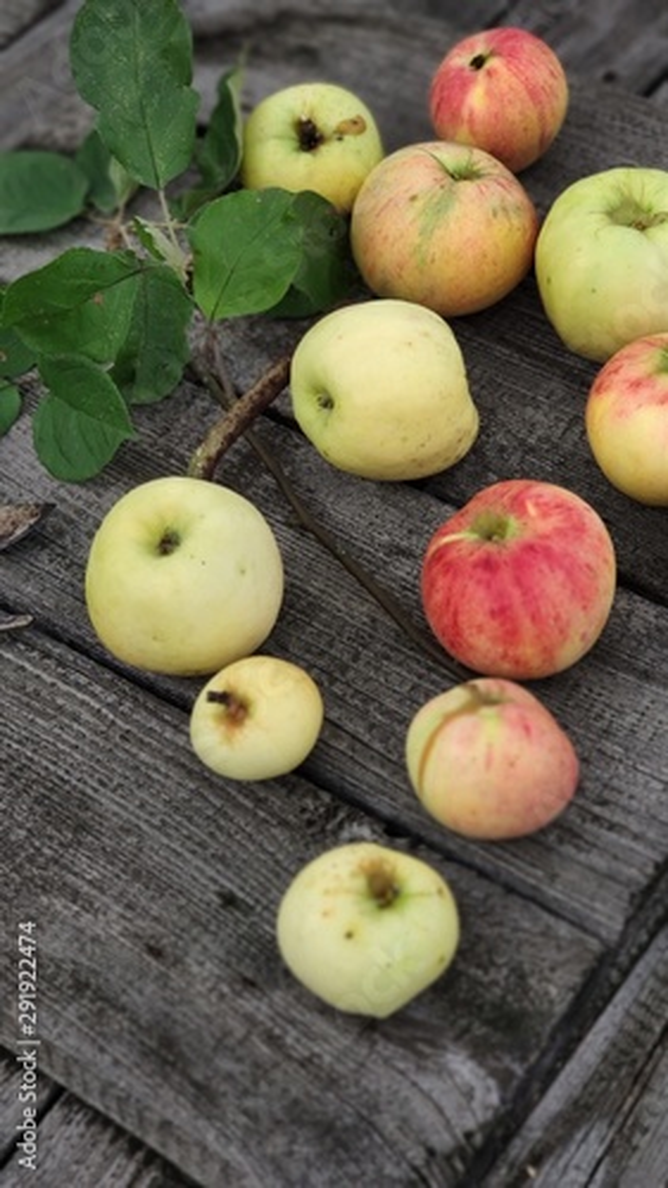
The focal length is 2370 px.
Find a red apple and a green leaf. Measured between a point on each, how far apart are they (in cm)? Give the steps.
Red apple: at (519, 580), depth ≈ 75.4 cm
Green leaf: at (217, 148), depth ≈ 92.5 cm
Offset across the image ≈ 19.9 cm
Depth offset = 92.5 - 75.4 = 17.1 cm
Straight-line distance = √(offset across the image² + depth offset²) = √(19.9² + 17.1²) = 26.2 cm
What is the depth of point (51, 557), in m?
0.83
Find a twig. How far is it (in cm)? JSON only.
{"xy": [334, 542], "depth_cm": 82.6}
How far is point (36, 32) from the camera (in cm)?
107.5
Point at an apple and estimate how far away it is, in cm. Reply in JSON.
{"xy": [184, 576], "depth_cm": 75.9}
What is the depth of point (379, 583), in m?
0.81
